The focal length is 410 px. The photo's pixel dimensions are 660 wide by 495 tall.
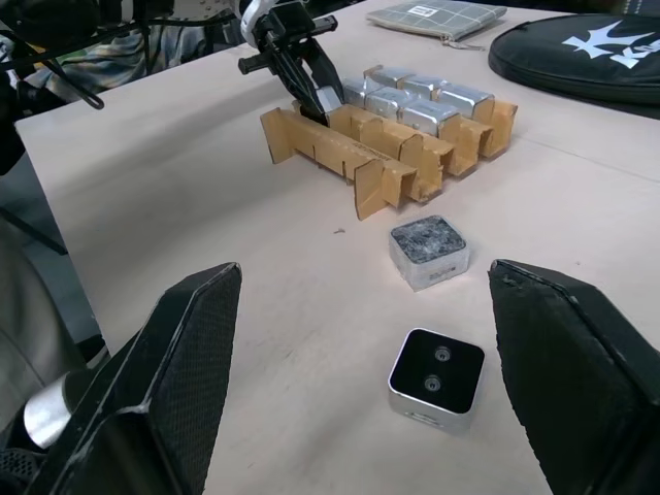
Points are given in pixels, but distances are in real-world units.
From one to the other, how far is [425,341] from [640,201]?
0.216m

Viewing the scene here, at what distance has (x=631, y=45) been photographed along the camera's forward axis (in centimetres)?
42.3

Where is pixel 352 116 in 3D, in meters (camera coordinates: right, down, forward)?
(0.026, -0.122, 0.387)

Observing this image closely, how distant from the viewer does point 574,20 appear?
515mm

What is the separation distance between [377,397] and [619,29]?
52.0 centimetres

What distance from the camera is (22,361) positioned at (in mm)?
743

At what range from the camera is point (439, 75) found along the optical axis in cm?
51.7

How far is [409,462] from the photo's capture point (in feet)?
0.618

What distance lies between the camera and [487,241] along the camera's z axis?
0.288 metres

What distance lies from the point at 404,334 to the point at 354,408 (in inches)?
2.14

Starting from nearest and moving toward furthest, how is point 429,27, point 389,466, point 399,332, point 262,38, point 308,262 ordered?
point 389,466 < point 399,332 < point 308,262 < point 262,38 < point 429,27

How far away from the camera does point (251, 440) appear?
20.7cm

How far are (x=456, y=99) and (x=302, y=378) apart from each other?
27.4cm

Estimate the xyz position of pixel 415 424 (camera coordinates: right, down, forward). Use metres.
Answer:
(0.045, 0.090, 0.202)

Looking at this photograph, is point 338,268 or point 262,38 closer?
point 338,268

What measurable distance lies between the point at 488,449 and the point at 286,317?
13.6cm

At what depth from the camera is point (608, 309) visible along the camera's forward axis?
0.222 feet

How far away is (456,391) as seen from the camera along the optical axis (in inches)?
7.47

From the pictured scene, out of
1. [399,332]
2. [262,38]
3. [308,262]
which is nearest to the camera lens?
[399,332]

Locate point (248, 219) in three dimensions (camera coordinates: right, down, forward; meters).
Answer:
(-0.066, -0.021, 0.348)

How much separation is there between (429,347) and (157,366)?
172mm

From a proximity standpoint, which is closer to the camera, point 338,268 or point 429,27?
point 338,268

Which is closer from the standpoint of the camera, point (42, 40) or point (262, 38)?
point (42, 40)
